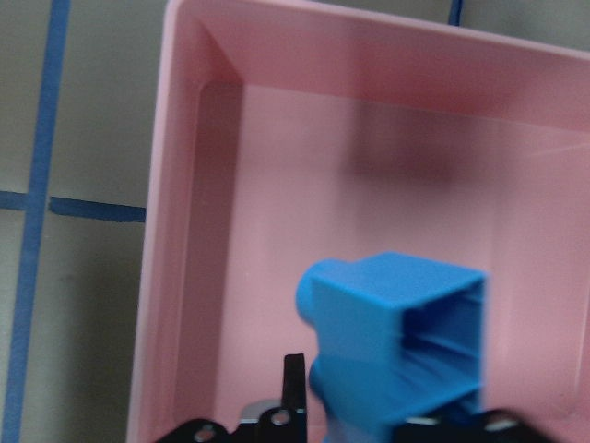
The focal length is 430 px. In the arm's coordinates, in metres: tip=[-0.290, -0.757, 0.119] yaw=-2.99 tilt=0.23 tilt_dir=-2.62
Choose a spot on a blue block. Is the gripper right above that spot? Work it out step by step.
Blue block: at (394, 317)
Going straight down, the gripper lands at: (330, 376)
Offset right in the image ≈ 0.006 m
Offset up in the image ≈ 0.032 m
Image right, in the arm's axes = (cos(yaw), sin(yaw)) = (cos(-2.99), sin(-2.99)) = (-0.989, -0.151)
Image up, in the arm's axes = (-sin(yaw), cos(yaw)) = (0.151, -0.989)
Move = offset right × image right + offset up × image up = 0.006 × (-0.989, -0.151) + 0.032 × (0.151, -0.989) = (-0.001, -0.033) m
Goal = tip + move = (-0.290, -0.757) + (-0.001, -0.033) = (-0.291, -0.790) m
Distance to move = √((-0.001)² + (-0.033)²) = 0.033 m
Lined up (within 0.02 m)? 0.033 ≥ 0.02, so no
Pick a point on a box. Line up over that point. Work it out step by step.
Box: at (324, 131)
Going straight down, the gripper lands at: (330, 376)
Offset right in the image ≈ 0.032 m
Offset up in the image ≈ 0.113 m
Image right, in the arm's axes = (cos(yaw), sin(yaw)) = (cos(-2.99), sin(-2.99)) = (-0.989, -0.151)
Image up, in the arm's axes = (-sin(yaw), cos(yaw)) = (0.151, -0.989)
Move = offset right × image right + offset up × image up = 0.032 × (-0.989, -0.151) + 0.113 × (0.151, -0.989) = (-0.015, -0.117) m
Goal = tip + move = (-0.290, -0.757) + (-0.015, -0.117) = (-0.305, -0.874) m
Distance to move = √((-0.015)² + (-0.117)²) = 0.118 m
Already lined up (within 0.02 m)? 0.118 ≥ 0.02, so no
